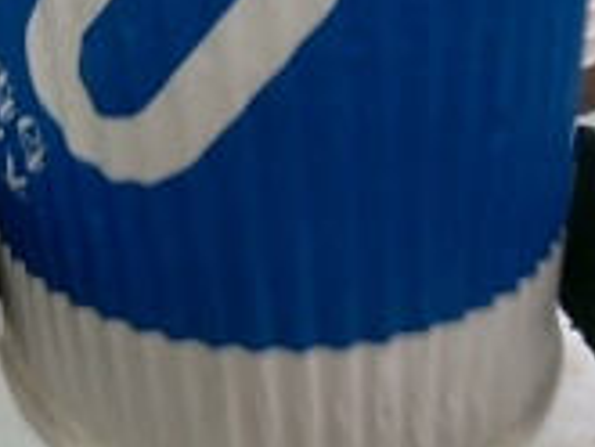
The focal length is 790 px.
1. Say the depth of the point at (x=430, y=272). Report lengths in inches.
3.7
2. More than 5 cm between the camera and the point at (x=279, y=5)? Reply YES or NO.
YES
